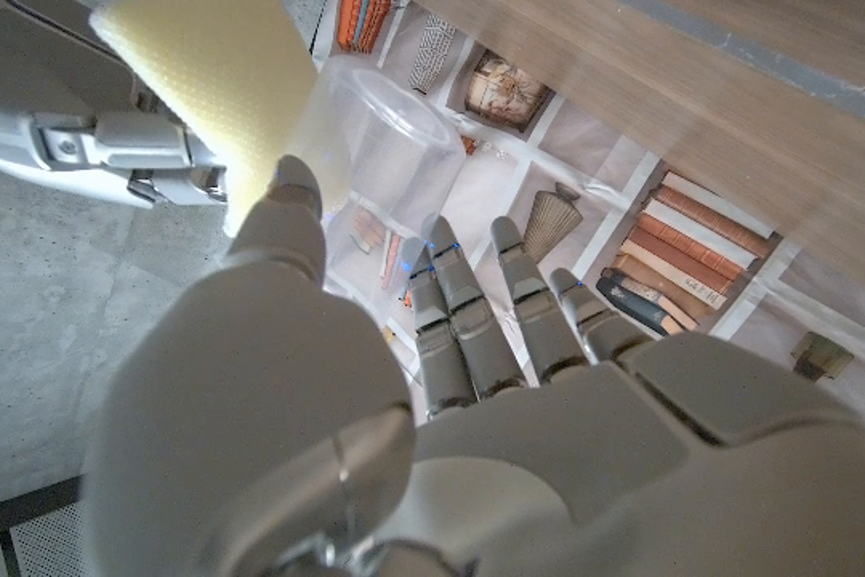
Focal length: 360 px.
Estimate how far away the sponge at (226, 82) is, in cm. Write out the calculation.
Actual size ~ 6.0 cm
Edges: (178, 114), (299, 35)
Size in the image = sqrt((299 - 178)**2 + (114 - 35)**2) = 145 px
Depth = focal length * actual size / size in the image = 360 * 6.0 / 145 = 14.9 cm
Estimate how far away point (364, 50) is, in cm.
70.2
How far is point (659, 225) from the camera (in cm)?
44.1
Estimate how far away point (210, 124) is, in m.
0.14
